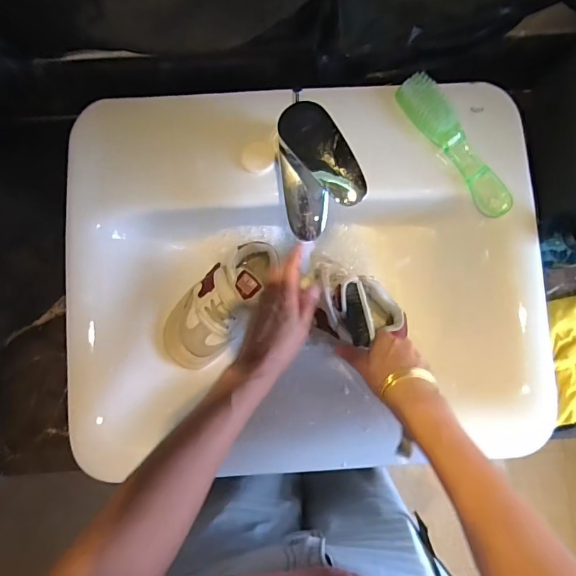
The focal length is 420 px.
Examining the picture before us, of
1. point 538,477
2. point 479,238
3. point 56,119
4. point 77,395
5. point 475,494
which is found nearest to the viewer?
point 475,494

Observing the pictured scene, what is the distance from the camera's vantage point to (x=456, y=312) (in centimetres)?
55.9

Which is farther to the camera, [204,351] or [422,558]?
[204,351]

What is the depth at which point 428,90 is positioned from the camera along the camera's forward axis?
18.36 inches

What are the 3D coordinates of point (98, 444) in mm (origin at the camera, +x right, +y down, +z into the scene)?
(-211, 174, 468)

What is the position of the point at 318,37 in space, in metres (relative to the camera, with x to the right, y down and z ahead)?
(0.031, -0.256, 0.430)

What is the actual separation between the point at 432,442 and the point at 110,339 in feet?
1.221

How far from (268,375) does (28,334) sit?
1.258 feet

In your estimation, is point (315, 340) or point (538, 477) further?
point (538, 477)

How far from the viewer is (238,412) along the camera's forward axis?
366mm

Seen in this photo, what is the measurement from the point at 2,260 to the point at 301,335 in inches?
18.08

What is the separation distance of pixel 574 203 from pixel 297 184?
14.31 inches

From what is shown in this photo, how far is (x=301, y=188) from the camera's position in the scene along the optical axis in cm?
41.0

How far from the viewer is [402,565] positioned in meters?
0.404

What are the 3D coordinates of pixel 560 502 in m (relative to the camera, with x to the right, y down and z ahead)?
(0.779, 0.613, 1.203)

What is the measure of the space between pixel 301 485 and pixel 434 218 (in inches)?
18.58

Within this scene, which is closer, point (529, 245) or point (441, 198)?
point (529, 245)

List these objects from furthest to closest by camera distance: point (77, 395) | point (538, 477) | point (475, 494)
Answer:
point (538, 477) > point (77, 395) > point (475, 494)

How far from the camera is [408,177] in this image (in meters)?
0.556

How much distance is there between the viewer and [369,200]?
1.886 ft

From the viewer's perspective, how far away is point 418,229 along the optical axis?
0.568m

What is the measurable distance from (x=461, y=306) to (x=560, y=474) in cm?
100.1

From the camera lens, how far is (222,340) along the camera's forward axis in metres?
0.526
